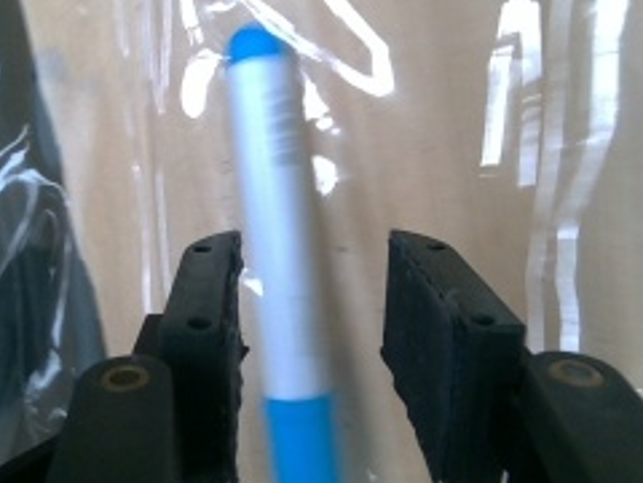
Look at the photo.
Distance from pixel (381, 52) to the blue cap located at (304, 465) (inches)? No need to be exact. I get 4 inches.
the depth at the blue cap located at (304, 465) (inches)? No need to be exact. Its depth is about 6 inches.
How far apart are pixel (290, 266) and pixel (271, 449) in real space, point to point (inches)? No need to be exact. Just about 2 inches.
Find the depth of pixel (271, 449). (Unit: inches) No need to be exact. 6 inches from the camera.
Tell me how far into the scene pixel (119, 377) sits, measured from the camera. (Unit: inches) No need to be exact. About 3 inches.
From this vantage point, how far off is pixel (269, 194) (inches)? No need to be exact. It's roughly 6 inches from the lens.
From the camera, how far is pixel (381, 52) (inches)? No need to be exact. 6 inches from the camera.
